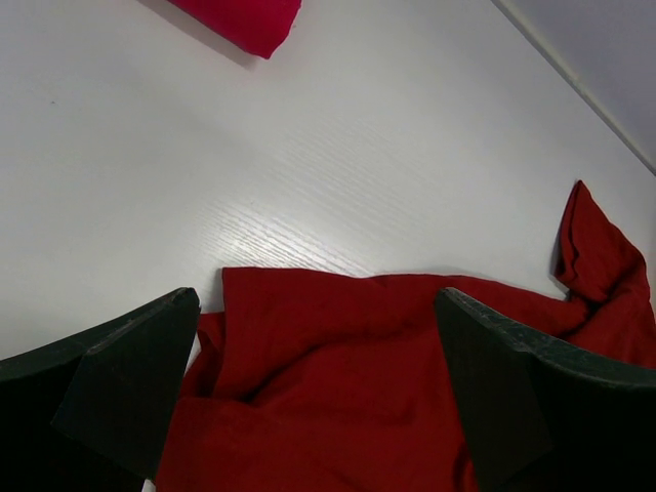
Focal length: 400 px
Prompt: How far is the surface at <584, 163> away from the surface at <6, 352>? (in mm) Format: JSON
Response: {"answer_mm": 577}

Prompt: The surface at <113, 215> and the surface at <532, 447>: which is further from the camera? Format: JSON
Response: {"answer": "surface at <113, 215>"}

Prompt: camera to the surface at <415, 146> distance pls
(in mm) Format: JSON
Response: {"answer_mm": 352}

Prompt: Tell me if the surface at <65, 401> is nearer to the camera than 40 mm. Format: JSON
Response: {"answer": false}

Prompt: More than 100 mm between the camera and the surface at <6, 352>? Format: JSON
Response: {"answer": true}

Prompt: Looking at this photo, is the surface at <509, 476> farther from the camera than the surface at <584, 163>? Format: JSON
Response: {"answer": false}

Prompt: Quick check: how far is the surface at <65, 401> from the surface at <415, 146>? (in mm) Format: JSON
Response: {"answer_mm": 326}

